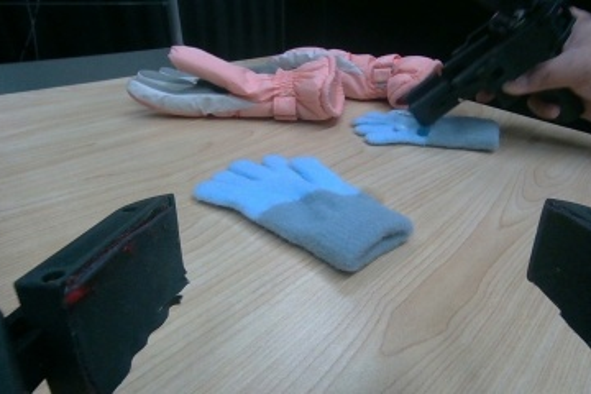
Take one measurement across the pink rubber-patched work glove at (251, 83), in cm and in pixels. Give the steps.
True size ≈ 19.8 cm
Edge pixels: (132, 79), (340, 86)
Size in pixels = √((340 - 132)² + (86 - 79)²) = 208 px
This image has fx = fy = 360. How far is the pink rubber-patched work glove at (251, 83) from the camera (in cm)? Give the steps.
Depth = focal length · true size / size in pixels = 360 · 19.8 / 208 = 34.3 cm
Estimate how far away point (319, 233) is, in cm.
19.0
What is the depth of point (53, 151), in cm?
27.9
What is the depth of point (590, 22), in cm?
28.5
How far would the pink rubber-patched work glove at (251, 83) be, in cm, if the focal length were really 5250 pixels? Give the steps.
Depth = focal length · true size / size in pixels = 5250 · 19.8 / 208 = 499.8 cm
